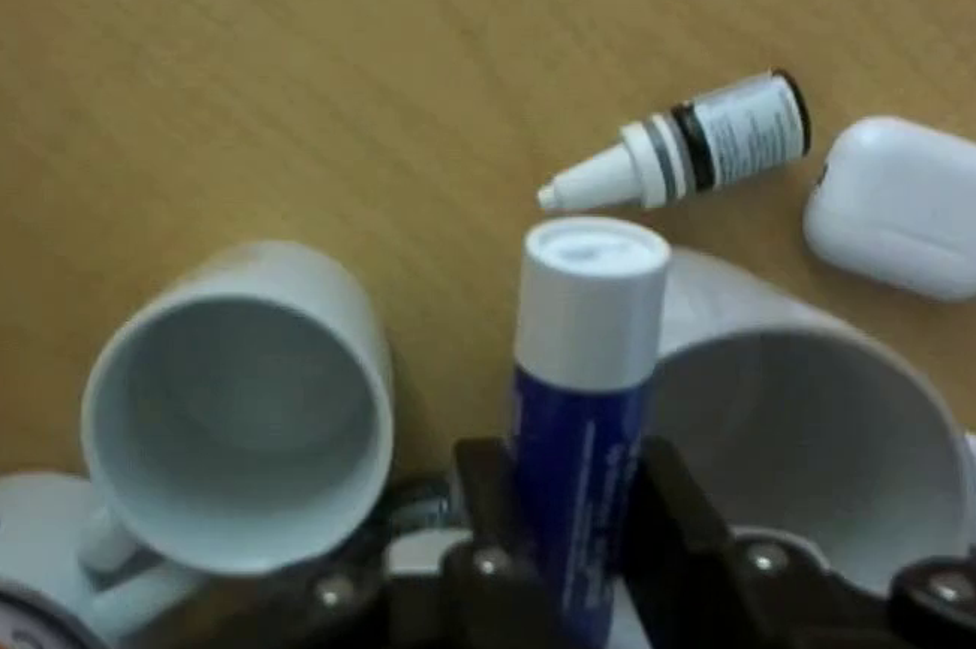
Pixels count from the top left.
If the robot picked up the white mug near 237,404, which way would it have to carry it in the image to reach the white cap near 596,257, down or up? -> up
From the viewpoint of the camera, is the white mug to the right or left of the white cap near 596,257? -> left
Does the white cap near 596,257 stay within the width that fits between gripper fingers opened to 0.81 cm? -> no
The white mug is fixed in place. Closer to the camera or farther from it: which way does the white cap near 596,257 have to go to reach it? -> farther
